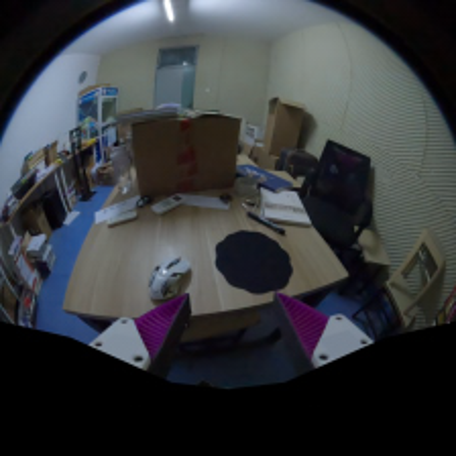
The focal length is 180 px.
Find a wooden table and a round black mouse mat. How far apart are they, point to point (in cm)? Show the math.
Wooden table: pixel (123, 269), depth ~ 39.3 cm
Round black mouse mat: pixel (253, 259), depth ~ 45.8 cm
Difference across the image ~ 33.8 cm
Depth difference = 45.8 - 39.3 = 6.5 cm
Distance = sqrt(difference across the image**2 + depth difference**2) = sqrt(33.8**2 + 6.5**2) = 34.4 cm
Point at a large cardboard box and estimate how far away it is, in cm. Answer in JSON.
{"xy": [188, 151], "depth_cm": 61.2}
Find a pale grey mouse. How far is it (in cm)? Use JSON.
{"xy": [172, 273], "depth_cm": 36.7}
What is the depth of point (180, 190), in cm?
70.3
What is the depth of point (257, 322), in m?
0.633
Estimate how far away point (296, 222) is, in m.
0.591
